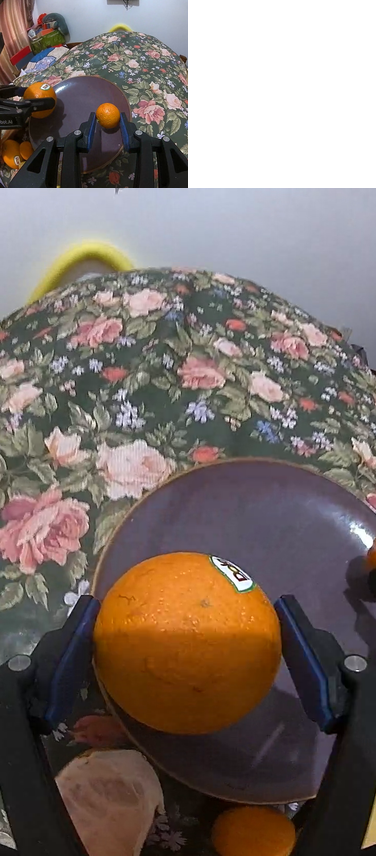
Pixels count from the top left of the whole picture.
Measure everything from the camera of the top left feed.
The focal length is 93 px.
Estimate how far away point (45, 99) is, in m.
0.112
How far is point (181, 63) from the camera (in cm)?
29.1
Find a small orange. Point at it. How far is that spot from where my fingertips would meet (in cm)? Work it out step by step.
Where the fingertips would meet: pixel (107, 118), depth ≈ 12.9 cm
Small orange: pixel (108, 115), depth ≈ 10.6 cm
Forward = object depth - fingertip depth = 10.6 - 12.9 = -2.3 cm
Right of the fingertips ≈ 0.0 cm
Down from the fingertips ≈ -1.0 cm
Straight-line distance = √(forward² + right² + down²) = √((-2.3)² + 0.0² + (-1.0)²) = 2.5 cm
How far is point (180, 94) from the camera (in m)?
0.190
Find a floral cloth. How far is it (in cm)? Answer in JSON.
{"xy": [154, 77], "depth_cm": 22.5}
